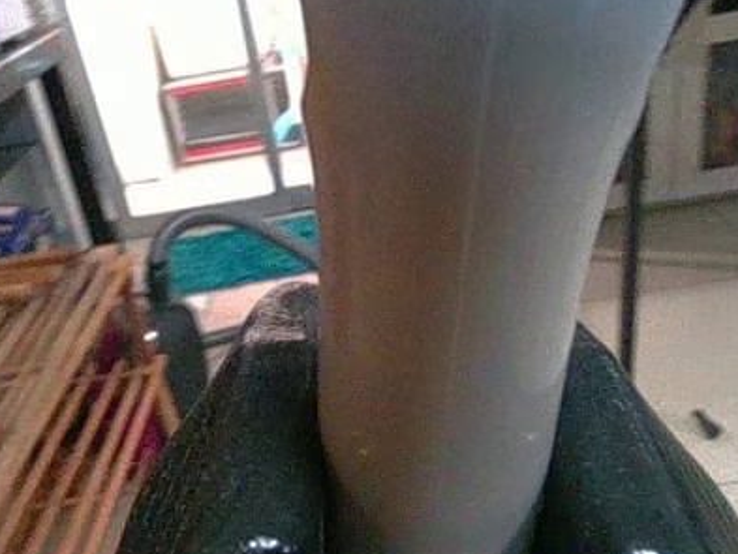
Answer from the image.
1. I want to know how far point (284,342) is from the camera. Measure in millimetres. A rough figure will do. Digits only.
71
2. Tell me the distance from the viewpoint to point (276,438). Measure in millimetres. A rough figure will do. Digits only.
62
3. I want to know how far point (117,284) is from the camera. Measure in millimetres. A rough figure will do. Digits only.
944
4. How far back from the lens is point (126,278) (millimetres)? A rough figure will do. Digits only.
974
5. Which is further into the scene, point (96,385) or point (256,414)?
point (96,385)
6. Now find how far point (676,461) is from point (276,438). Measure in millimetres. A rough figure will do. Digits only.
35
7. Let me check the distance from point (256,414) to point (284,342). Measure in millimetres. A rough figure will do. Digits only.
9
